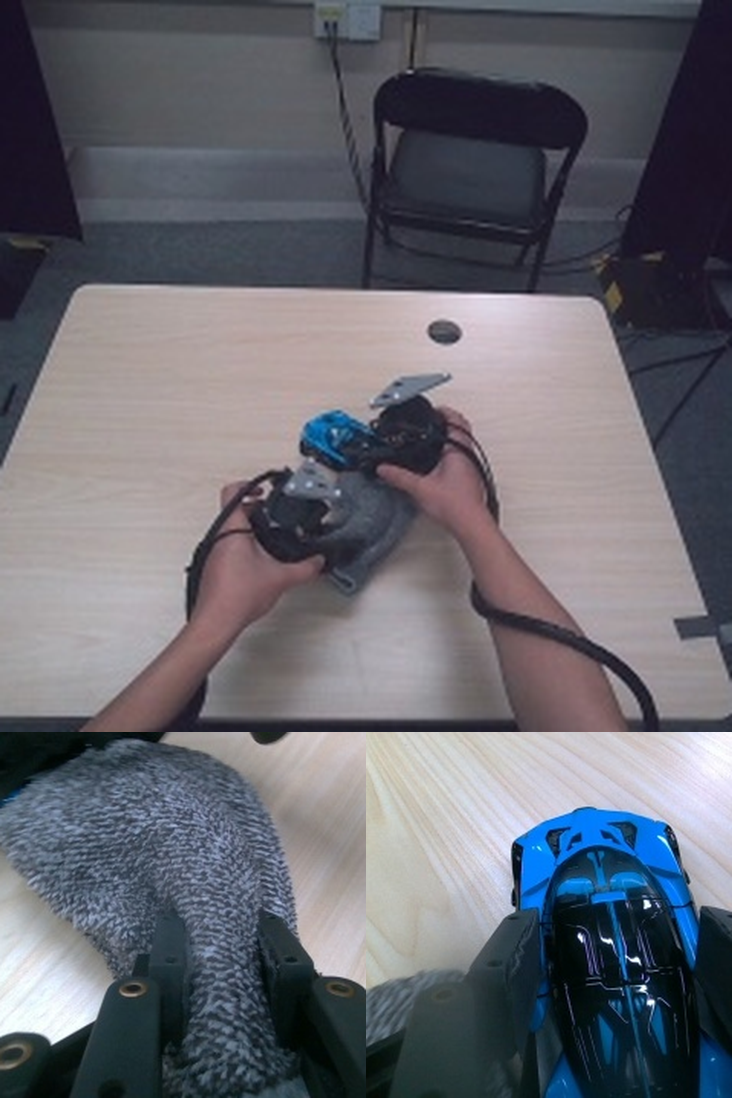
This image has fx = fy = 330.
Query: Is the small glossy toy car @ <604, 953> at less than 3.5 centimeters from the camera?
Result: No.
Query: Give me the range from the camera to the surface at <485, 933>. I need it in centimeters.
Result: About 14.5 centimeters.
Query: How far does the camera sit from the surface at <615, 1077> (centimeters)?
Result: About 7.3 centimeters.
